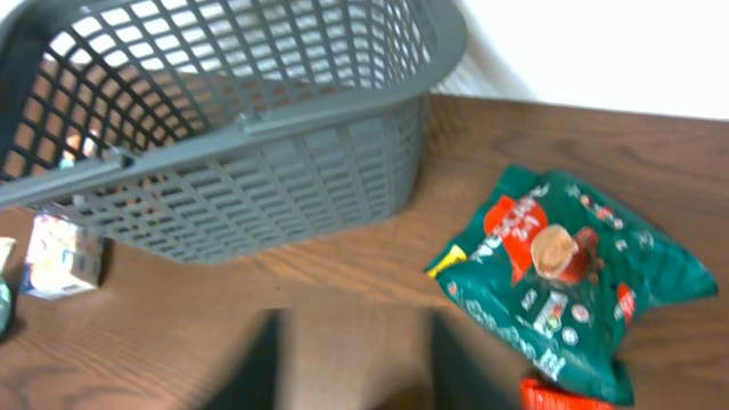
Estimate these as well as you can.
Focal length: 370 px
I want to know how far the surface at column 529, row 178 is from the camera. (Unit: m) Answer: The depth of the surface at column 529, row 178 is 0.478 m.
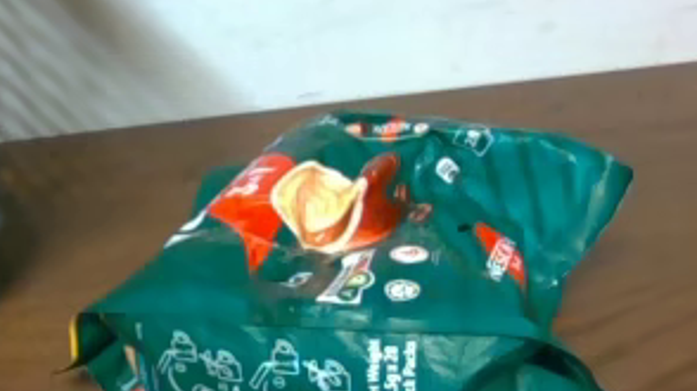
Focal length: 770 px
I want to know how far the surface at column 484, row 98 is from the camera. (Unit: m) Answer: The depth of the surface at column 484, row 98 is 0.637 m.
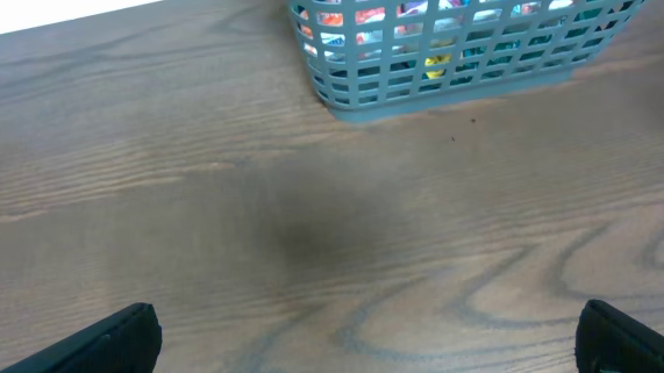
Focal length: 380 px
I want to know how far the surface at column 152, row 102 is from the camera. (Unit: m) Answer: The depth of the surface at column 152, row 102 is 0.507 m.
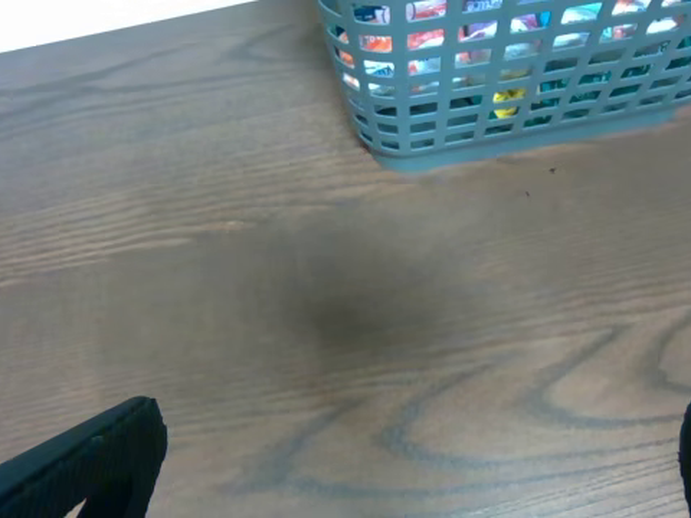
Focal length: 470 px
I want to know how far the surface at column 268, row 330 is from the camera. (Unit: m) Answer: The depth of the surface at column 268, row 330 is 0.402 m.
